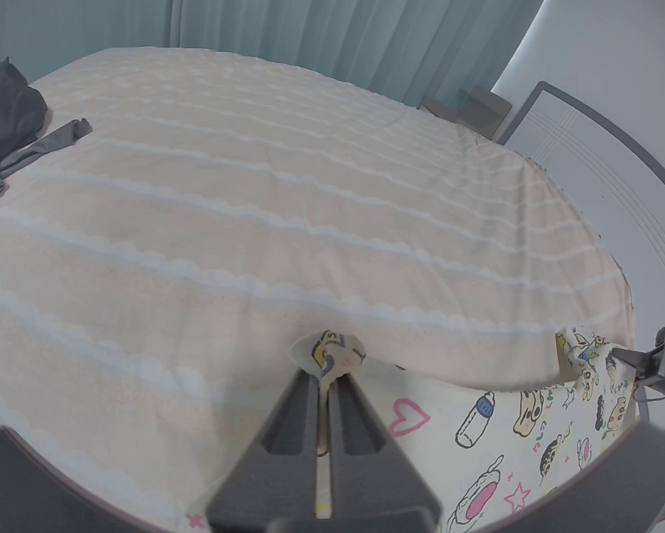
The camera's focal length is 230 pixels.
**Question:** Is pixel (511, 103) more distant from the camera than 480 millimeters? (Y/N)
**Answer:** Y.

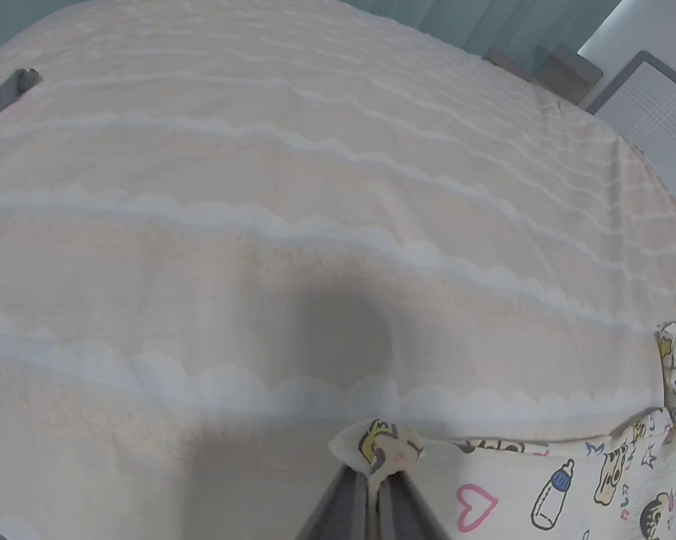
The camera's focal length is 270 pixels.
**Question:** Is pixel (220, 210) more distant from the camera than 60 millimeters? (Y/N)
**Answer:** Y.

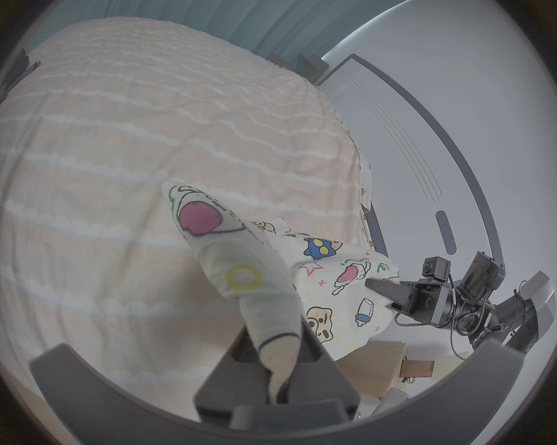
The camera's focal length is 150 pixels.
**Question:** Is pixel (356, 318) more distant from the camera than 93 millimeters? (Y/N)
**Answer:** Y.

